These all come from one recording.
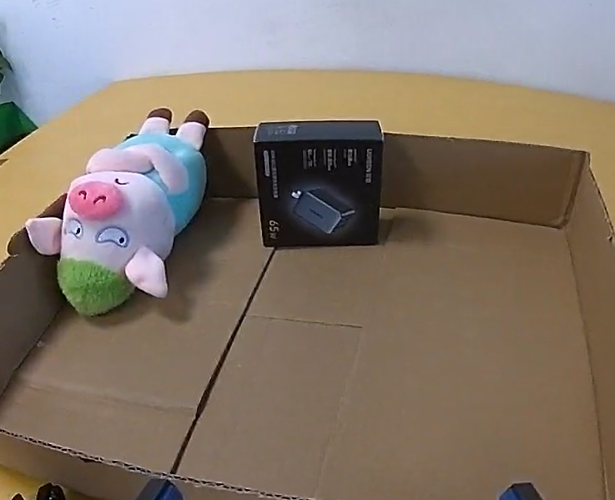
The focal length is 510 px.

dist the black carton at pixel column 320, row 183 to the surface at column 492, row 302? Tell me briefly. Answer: Roughly 163 millimeters in a straight line.
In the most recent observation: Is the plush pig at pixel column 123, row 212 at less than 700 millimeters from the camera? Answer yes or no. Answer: yes
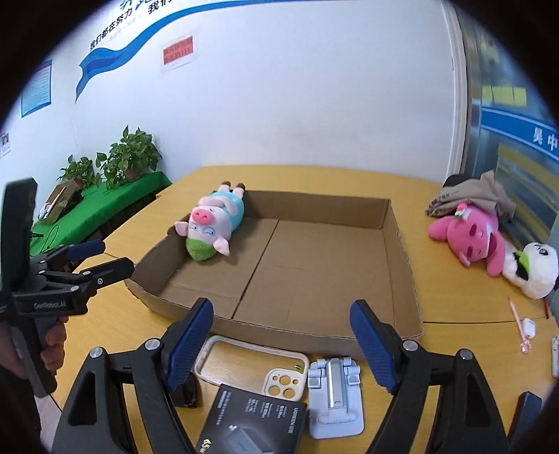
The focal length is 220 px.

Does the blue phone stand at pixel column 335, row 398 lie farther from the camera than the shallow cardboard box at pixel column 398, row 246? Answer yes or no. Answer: no
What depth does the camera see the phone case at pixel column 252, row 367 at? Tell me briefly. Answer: Somewhere near 233 millimeters.
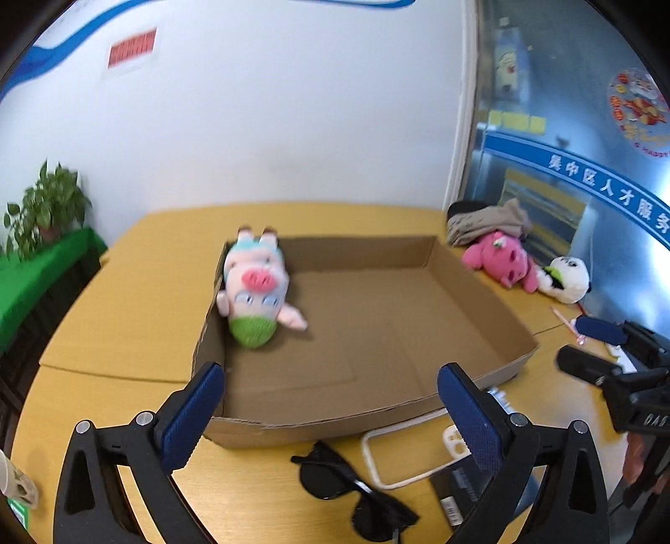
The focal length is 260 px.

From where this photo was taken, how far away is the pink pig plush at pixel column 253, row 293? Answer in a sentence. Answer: I'd say 315 millimeters.
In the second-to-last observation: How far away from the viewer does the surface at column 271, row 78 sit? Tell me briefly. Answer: Approximately 726 millimeters.
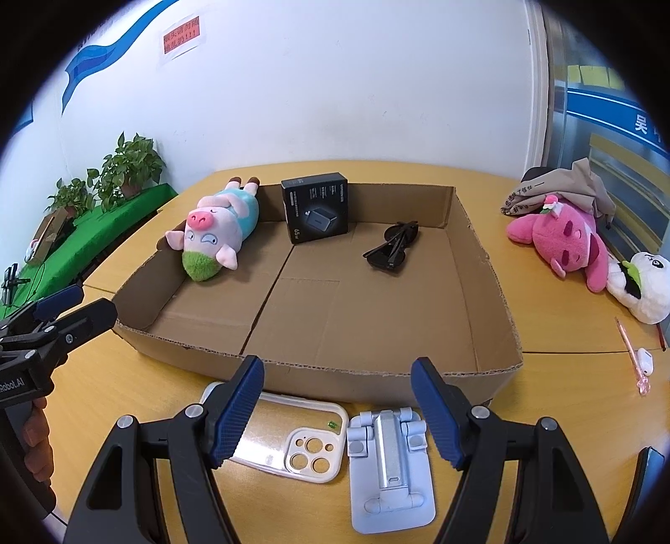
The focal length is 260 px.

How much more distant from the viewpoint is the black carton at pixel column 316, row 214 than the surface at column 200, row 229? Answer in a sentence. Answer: That's about 69 millimeters.
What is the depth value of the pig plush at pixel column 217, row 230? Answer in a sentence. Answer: The pig plush at pixel column 217, row 230 sits about 331 millimeters away.
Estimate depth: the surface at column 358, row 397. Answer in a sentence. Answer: It's about 193 millimeters away.
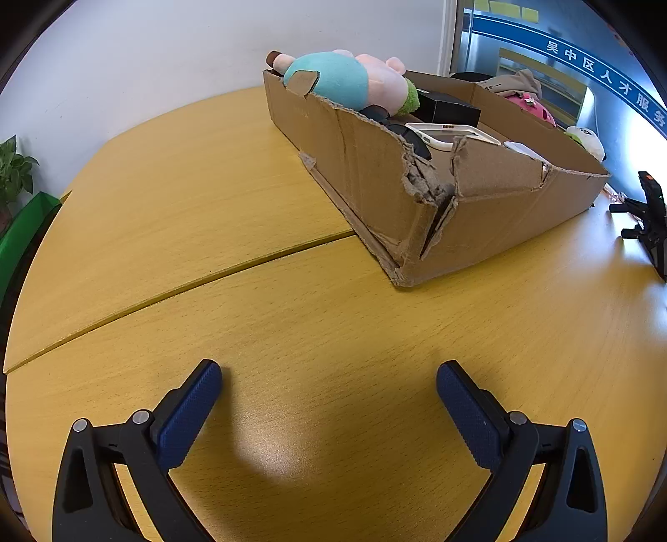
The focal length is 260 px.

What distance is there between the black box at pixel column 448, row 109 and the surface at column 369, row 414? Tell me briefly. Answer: approx 412 millimeters
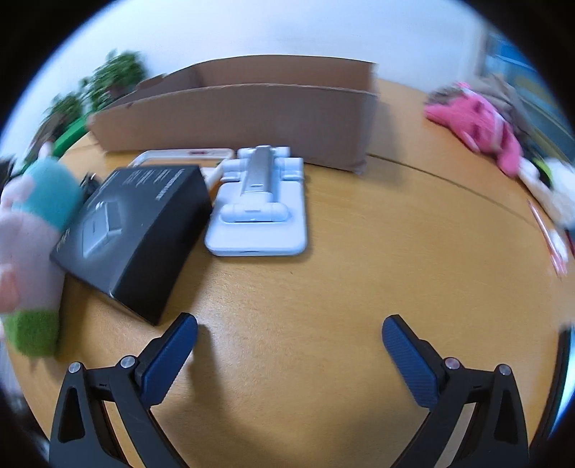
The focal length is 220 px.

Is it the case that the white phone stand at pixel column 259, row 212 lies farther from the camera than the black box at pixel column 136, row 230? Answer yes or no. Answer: yes
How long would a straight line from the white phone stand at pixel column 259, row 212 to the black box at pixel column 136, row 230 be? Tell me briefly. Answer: Around 75 millimeters.
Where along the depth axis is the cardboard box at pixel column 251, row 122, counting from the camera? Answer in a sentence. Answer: The camera is 157 millimeters from the cardboard box at pixel column 251, row 122.
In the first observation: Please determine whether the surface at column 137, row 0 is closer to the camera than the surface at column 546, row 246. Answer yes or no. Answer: no
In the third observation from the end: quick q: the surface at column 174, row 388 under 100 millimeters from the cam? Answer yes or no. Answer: no
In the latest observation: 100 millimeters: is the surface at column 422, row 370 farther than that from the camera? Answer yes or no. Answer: no
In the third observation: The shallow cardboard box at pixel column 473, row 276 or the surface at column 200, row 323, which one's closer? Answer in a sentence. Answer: The surface at column 200, row 323 is closer.
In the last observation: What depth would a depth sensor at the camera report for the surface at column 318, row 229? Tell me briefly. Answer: Somewhere near 150 millimeters.
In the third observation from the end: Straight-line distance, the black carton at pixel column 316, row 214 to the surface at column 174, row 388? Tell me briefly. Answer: Roughly 314 millimeters.
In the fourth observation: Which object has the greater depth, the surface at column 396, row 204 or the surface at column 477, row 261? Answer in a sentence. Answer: It would be the surface at column 396, row 204.
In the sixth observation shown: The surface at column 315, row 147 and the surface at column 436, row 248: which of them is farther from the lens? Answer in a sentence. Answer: That's the surface at column 315, row 147.
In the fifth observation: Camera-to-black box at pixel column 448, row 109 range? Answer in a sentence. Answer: It's about 289 millimeters away.
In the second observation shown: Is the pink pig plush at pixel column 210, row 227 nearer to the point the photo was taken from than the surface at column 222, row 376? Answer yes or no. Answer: no
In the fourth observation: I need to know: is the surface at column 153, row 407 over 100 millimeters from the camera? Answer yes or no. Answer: yes
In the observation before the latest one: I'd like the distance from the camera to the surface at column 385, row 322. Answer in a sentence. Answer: It's 145 millimeters away.
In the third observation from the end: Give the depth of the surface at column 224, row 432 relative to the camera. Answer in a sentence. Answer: It's 65 millimeters away.
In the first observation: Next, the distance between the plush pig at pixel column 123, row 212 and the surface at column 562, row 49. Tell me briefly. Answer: ~808 millimeters
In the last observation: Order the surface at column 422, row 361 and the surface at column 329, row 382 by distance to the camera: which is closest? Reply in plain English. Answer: The surface at column 422, row 361, by the look of it.
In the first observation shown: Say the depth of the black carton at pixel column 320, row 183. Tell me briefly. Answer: Approximately 406 millimeters.
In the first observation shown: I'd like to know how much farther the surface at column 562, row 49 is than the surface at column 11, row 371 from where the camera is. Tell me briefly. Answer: Around 457 millimeters deeper.
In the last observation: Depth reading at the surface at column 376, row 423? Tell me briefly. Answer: Roughly 78 millimeters.
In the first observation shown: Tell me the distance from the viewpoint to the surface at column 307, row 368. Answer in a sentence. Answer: The depth is 326 millimeters.
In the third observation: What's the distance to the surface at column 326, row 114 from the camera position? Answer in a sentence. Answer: The camera is 769 millimeters from the surface at column 326, row 114.
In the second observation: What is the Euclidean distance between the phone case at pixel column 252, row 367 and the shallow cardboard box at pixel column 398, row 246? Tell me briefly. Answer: Around 290 millimeters.
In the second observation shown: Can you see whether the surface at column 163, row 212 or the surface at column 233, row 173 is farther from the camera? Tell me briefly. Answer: Farther: the surface at column 233, row 173
